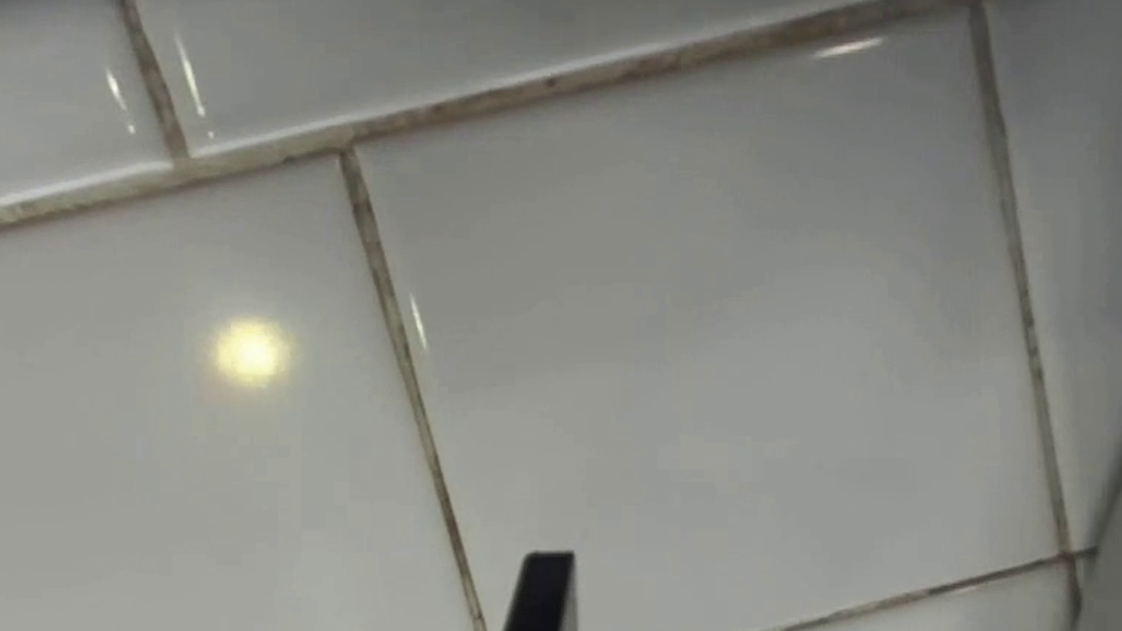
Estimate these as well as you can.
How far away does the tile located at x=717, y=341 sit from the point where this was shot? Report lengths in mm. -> About 198 mm from the camera.
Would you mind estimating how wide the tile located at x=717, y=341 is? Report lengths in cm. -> 10.9 cm wide.
